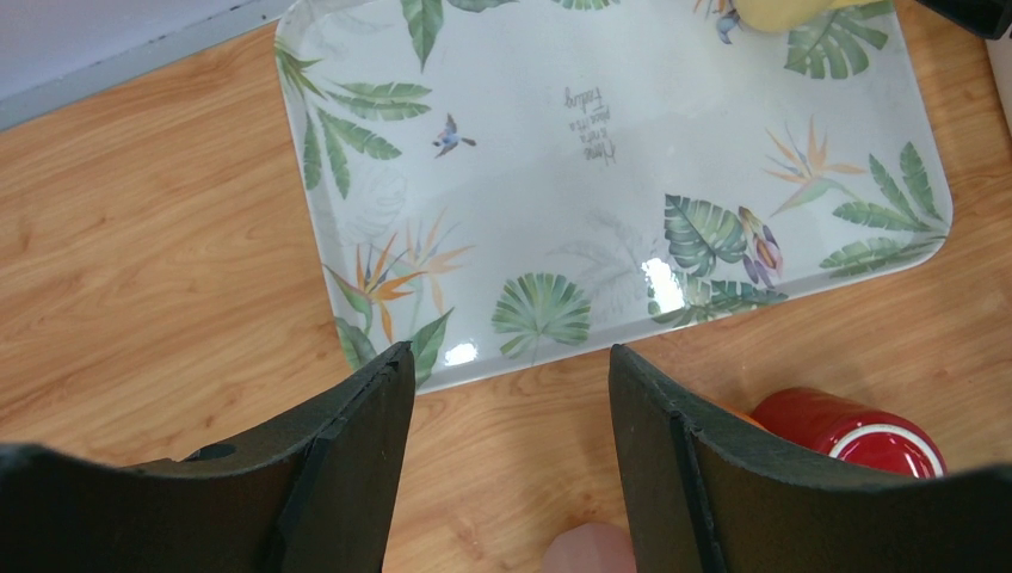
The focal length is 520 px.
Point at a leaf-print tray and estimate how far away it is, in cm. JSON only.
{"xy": [605, 172], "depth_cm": 37.9}
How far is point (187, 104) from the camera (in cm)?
39.2
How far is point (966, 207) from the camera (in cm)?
38.3
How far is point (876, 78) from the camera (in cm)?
38.4
